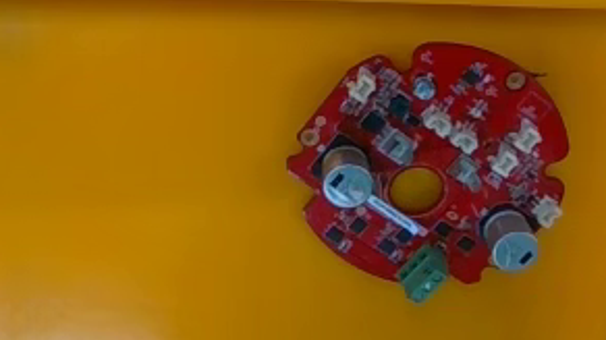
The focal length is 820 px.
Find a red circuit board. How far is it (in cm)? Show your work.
Pixel: (492, 98)
Edges: (289, 158), (550, 165)
Size in pixels = √((550 − 289)² + (165 − 158)²) = 261 px
Physical size ≈ 8.9 cm
Depth = focal length × physical size / size in pixels = 820 × 8.9 / 261 = 28.0 cm
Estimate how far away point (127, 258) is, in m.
0.289
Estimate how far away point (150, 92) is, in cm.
26.9
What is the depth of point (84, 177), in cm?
27.7
